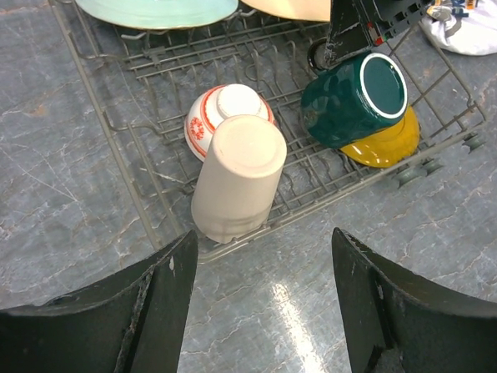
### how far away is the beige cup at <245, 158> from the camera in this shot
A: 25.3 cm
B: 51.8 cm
A

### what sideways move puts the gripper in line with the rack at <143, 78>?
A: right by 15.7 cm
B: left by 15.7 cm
B

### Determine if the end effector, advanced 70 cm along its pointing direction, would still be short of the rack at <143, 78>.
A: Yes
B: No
B

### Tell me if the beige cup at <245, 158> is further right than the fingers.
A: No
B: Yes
A

